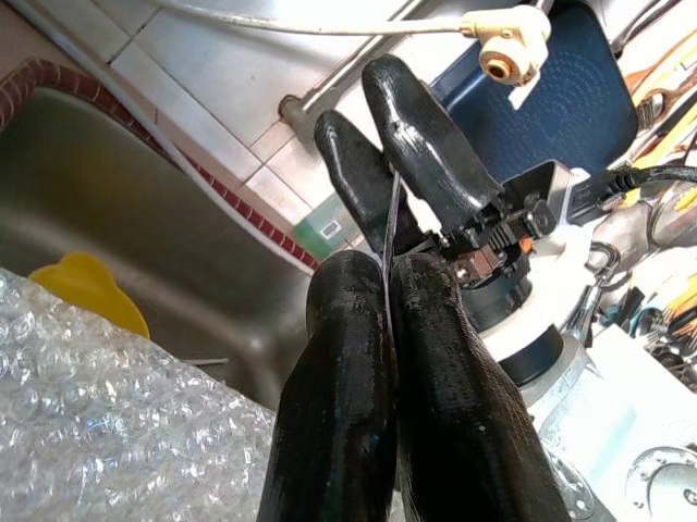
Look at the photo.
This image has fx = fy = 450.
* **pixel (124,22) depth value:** 0.415 m
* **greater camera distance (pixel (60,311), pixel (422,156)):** pixel (422,156)
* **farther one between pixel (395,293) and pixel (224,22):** pixel (224,22)
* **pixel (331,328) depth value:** 0.069 m
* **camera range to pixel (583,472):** 0.173 m
